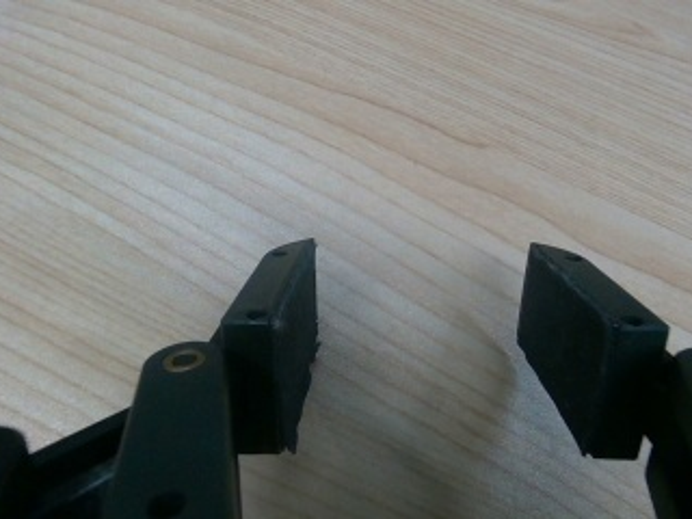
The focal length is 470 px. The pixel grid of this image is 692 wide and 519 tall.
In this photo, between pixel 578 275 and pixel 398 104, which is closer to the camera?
pixel 578 275

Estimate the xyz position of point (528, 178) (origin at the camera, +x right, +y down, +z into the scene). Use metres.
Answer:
(0.054, -0.024, 0.136)

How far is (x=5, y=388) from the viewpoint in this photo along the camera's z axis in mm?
99

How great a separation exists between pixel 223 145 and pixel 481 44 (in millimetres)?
99

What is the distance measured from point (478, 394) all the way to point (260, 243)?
64 mm

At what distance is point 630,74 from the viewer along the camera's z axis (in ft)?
0.536

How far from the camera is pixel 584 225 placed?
0.425ft

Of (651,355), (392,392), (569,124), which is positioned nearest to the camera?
(651,355)

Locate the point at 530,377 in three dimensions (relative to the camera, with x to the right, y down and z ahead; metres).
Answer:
(0.043, 0.028, 0.107)

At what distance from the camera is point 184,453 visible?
0.165 ft

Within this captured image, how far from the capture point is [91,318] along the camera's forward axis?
4.21 inches

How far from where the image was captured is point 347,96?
0.146m

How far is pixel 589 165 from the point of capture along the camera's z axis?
141 mm

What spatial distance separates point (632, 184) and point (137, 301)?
5.59 inches

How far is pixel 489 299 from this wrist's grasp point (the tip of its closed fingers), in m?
0.022

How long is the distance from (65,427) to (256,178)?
71 millimetres

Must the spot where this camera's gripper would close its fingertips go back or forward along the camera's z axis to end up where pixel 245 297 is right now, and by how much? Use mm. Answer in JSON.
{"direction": "back", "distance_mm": 38}

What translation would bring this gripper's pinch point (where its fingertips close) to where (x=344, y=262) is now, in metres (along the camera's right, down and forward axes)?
(-0.016, -0.006, 0.006)

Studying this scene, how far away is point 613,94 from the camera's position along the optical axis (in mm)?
157

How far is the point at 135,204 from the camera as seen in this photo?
0.122 m

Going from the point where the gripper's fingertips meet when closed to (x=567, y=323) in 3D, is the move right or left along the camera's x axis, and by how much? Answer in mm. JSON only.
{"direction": "right", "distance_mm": 21}

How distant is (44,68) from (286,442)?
5.30 inches

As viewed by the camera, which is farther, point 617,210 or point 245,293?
point 617,210

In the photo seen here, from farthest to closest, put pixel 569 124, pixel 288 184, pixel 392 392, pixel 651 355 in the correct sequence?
pixel 569 124, pixel 288 184, pixel 392 392, pixel 651 355

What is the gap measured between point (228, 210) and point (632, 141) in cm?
12.9

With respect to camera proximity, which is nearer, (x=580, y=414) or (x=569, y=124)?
(x=580, y=414)

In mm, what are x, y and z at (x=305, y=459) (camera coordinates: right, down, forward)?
(-8, 41, 96)
